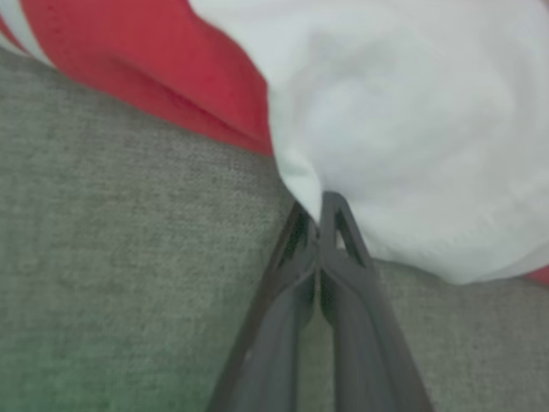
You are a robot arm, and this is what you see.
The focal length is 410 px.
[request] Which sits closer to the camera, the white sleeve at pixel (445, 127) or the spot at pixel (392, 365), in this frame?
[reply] the spot at pixel (392, 365)
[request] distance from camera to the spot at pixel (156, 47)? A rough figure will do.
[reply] 9 cm
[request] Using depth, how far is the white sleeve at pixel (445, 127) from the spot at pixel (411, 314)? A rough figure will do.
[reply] 5 cm
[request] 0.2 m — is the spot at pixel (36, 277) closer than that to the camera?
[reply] yes
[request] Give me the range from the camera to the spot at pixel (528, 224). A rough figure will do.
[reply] 11 cm
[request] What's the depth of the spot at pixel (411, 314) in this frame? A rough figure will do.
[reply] 11 cm
